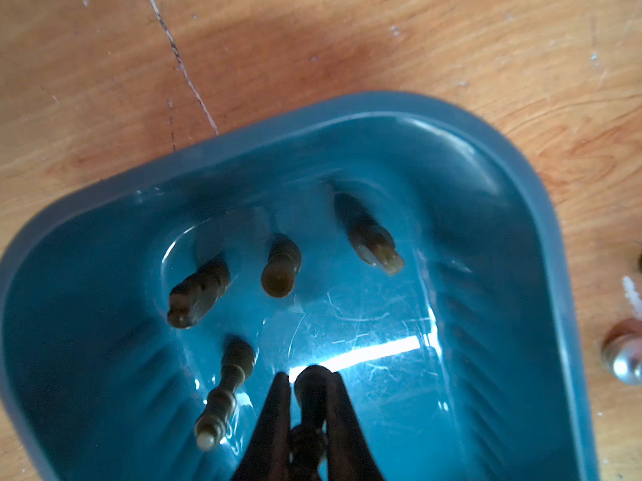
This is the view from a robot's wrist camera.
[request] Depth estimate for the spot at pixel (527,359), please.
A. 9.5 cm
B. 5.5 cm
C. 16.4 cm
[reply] A. 9.5 cm
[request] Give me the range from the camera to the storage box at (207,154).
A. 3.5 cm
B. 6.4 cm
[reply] B. 6.4 cm
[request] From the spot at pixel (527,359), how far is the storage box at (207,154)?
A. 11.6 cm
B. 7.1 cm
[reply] A. 11.6 cm
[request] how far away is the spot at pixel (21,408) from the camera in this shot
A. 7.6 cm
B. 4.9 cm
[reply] A. 7.6 cm
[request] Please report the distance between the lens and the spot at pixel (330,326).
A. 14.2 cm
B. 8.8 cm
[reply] A. 14.2 cm
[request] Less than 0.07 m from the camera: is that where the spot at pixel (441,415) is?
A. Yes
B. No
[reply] B. No
